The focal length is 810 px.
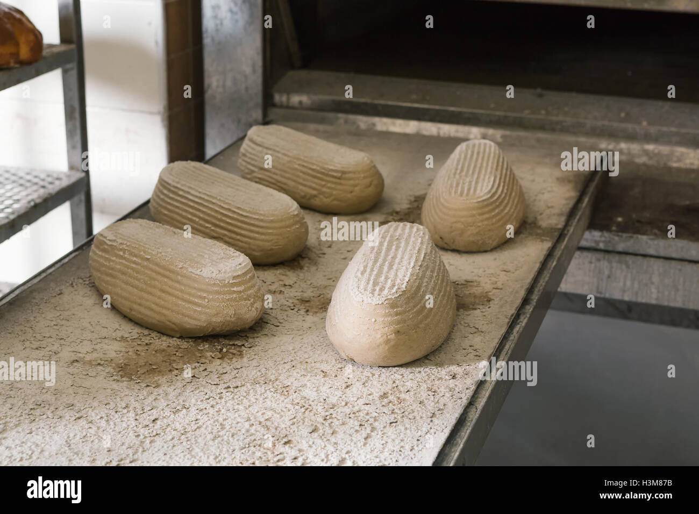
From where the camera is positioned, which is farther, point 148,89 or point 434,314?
point 148,89

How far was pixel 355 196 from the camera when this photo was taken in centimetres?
187

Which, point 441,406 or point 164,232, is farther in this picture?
point 164,232

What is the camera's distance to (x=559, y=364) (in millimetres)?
2717

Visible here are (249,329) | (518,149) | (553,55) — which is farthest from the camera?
(553,55)

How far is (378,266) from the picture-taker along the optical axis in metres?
1.37

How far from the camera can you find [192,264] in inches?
55.2

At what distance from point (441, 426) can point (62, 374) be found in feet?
1.96

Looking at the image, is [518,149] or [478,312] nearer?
[478,312]

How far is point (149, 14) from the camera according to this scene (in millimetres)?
2303

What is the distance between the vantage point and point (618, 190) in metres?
2.17

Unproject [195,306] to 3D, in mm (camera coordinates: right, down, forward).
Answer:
(-260, 84, 1367)

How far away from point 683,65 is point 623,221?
1.19 meters

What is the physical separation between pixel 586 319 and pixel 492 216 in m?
0.96

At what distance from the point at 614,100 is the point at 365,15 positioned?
1.13 m

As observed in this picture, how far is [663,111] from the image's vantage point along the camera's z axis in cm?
240

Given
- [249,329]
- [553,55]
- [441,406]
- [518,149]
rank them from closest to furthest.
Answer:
[441,406] < [249,329] < [518,149] < [553,55]

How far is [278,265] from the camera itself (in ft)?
5.52

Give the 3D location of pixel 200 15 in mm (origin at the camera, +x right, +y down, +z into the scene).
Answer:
(-462, -748, 2510)

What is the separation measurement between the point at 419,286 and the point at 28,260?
180cm

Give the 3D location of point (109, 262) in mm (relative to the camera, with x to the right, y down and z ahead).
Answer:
(-434, 10, 1467)

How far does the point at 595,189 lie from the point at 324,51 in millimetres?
1288

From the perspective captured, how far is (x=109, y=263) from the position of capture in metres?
1.46
